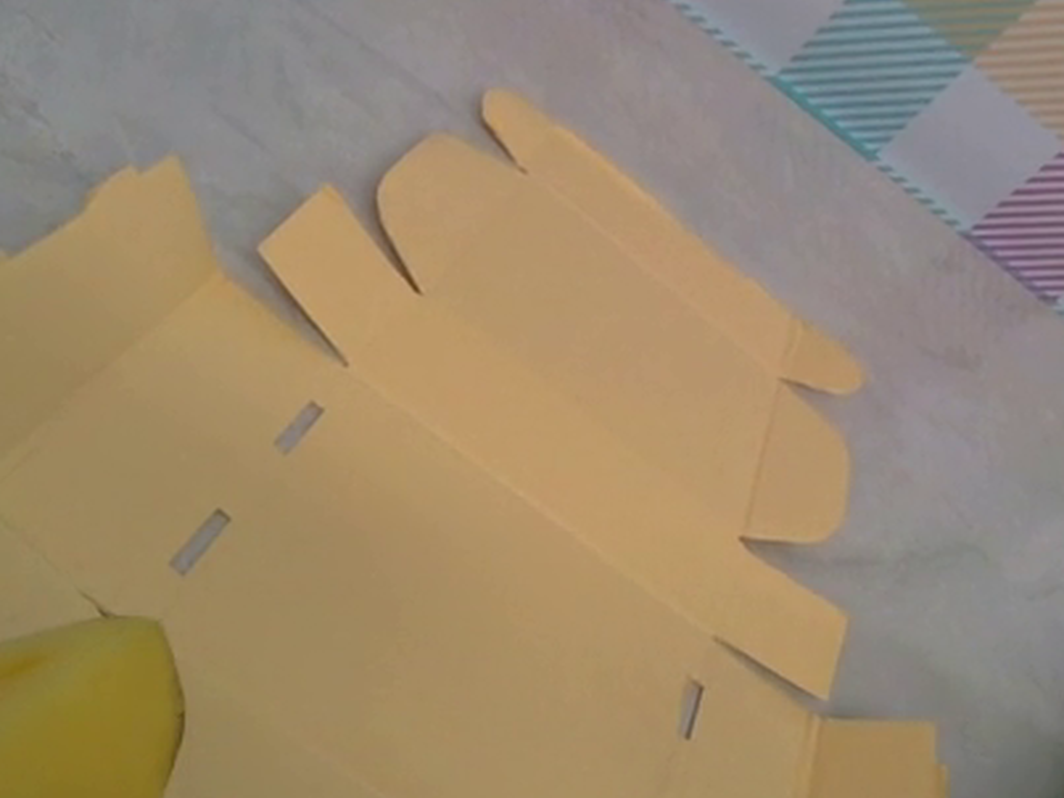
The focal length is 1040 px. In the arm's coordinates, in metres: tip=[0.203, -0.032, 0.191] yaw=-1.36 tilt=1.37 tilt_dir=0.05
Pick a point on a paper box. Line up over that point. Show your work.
Paper box: pixel (495, 659)
Where the gripper would land: below the image
Gap right in the image ≈ 0.066 m
Gap up in the image ≈ 0.100 m
Image right, in the arm's axes = (cos(yaw), sin(yaw)) = (cos(-1.36), sin(-1.36)) = (0.209, -0.978)
Image up, in the arm's axes = (-sin(yaw), cos(yaw)) = (0.978, 0.209)
Move = gap right × image right + gap up × image up = 0.066 × (0.209, -0.978) + 0.100 × (0.978, 0.209) = (0.112, -0.044) m
Target = tip + move = (0.203, -0.032) + (0.112, -0.044) = (0.315, -0.076) m
Length of the move = √(0.112² + (-0.044)²) = 0.120 m
Already lined up (within 0.02 m)? 0.120 ≥ 0.02, so no
